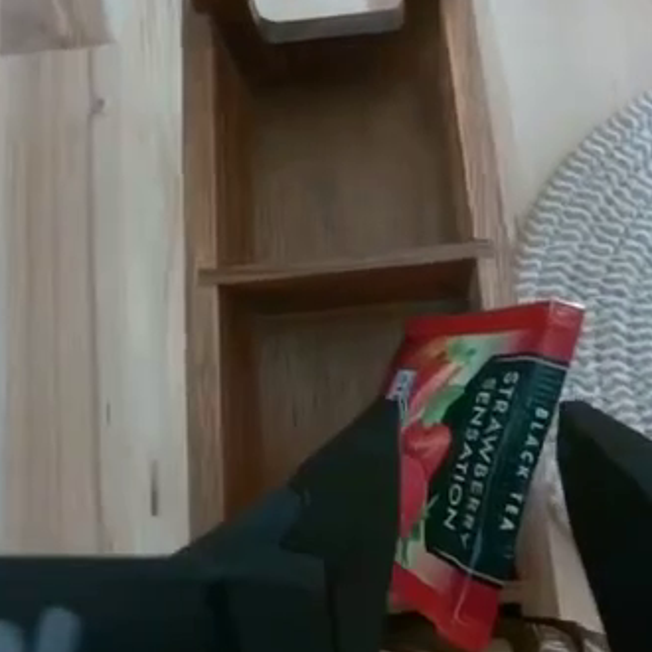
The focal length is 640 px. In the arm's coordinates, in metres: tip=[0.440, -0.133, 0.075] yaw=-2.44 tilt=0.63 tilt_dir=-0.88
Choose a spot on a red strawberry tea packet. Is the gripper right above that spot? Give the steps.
Red strawberry tea packet: pixel (475, 471)
Where the gripper would land: (472, 430)
Error right in the picture: about 0.001 m
Error up in the picture: about -0.007 m
Picture right, in the arm's axes = (cos(yaw), sin(yaw)) = (cos(-2.44), sin(-2.44)) = (-0.764, -0.645)
Picture up, in the arm's axes = (-sin(yaw), cos(yaw)) = (0.645, -0.764)
Move = error right * picture right + error up * picture up = 0.001 * (-0.764, -0.645) + (-0.007) * (0.645, -0.764) = (-0.005, 0.005) m
Goal = tip + move = (0.440, -0.133) + (-0.005, 0.005) = (0.435, -0.128) m
Distance to move = sqrt((-0.005)^2 + 0.005^2) = 0.007 m
Lined up (within 0.02 m)? 0.007 < 0.02, so yes
